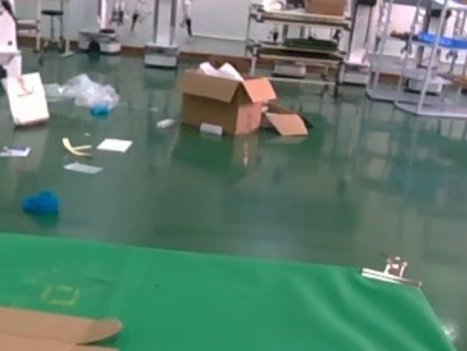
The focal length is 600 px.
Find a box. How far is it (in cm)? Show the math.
Location: (228, 103)
Edge pixels: (181, 99), (262, 108)
Size in the image = √((262 − 181)² + (108 − 99)²) = 81 px
True size ≈ 59.9 cm
Distance from the camera = focal length × true size / size in the image = 600 × 59.9 / 81 = 443.7 cm
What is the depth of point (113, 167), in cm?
348.5
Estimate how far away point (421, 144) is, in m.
4.738
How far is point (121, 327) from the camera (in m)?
0.606
